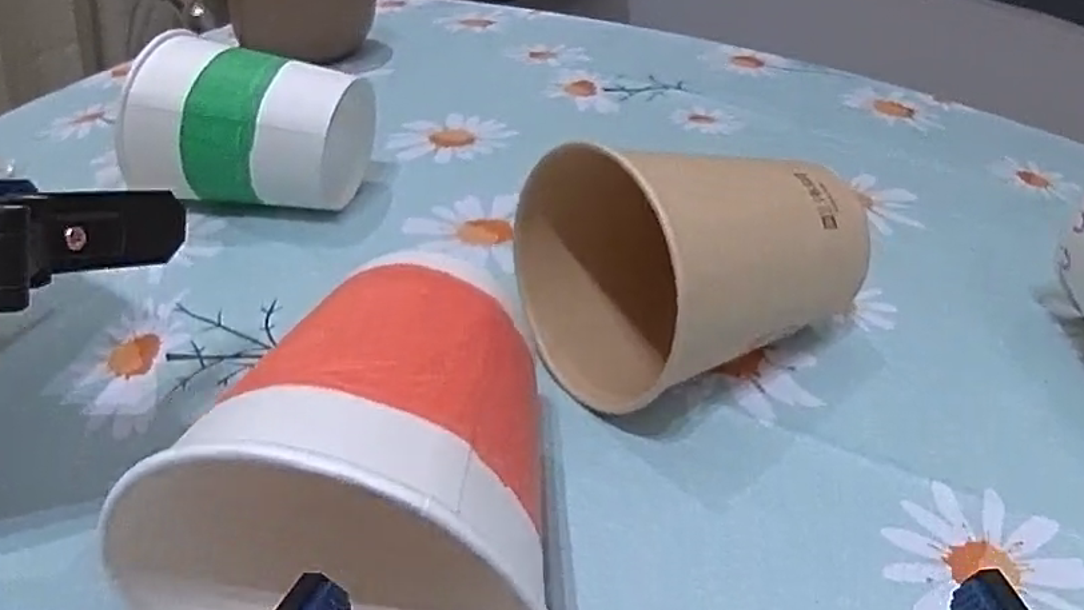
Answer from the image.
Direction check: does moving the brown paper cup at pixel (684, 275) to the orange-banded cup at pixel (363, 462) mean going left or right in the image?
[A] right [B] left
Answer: B
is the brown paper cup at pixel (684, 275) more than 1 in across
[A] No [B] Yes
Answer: B
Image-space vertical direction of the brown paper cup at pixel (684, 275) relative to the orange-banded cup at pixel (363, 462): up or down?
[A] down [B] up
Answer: B
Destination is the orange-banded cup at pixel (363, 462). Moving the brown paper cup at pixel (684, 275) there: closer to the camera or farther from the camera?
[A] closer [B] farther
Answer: A
